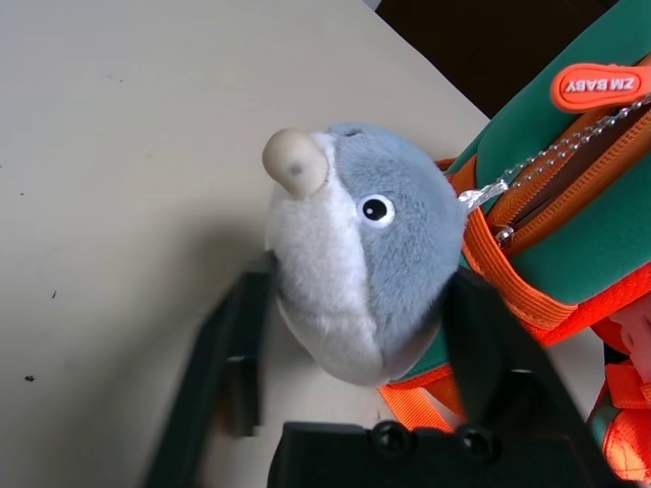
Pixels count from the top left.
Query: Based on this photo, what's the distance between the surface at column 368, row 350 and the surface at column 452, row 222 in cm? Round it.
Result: 4cm
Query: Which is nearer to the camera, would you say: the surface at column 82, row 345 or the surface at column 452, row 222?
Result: the surface at column 452, row 222
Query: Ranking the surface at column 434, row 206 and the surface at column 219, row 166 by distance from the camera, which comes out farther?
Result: the surface at column 219, row 166
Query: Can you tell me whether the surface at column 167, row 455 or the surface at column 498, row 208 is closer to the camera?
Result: the surface at column 167, row 455
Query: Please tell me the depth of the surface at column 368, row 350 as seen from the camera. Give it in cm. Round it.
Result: 11cm
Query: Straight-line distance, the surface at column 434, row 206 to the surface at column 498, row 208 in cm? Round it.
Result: 6cm
